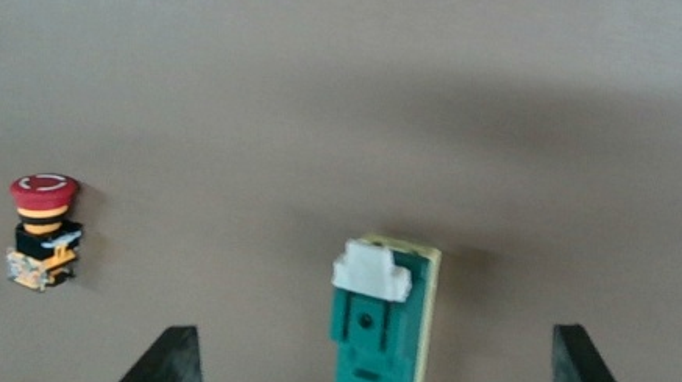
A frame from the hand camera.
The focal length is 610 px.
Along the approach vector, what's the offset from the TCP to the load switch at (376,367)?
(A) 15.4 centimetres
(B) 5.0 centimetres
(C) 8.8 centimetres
A
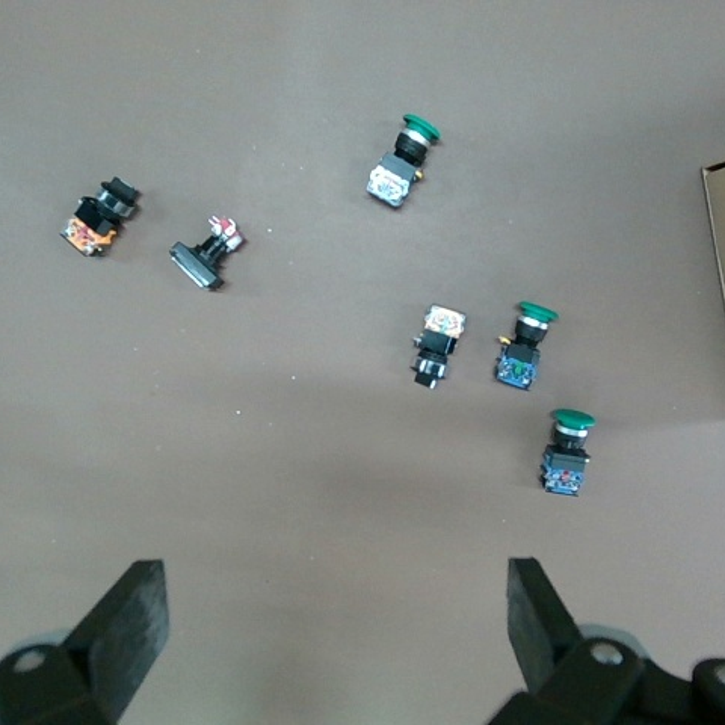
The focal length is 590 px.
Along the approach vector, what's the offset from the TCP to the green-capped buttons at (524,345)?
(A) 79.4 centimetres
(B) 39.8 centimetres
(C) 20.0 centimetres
B
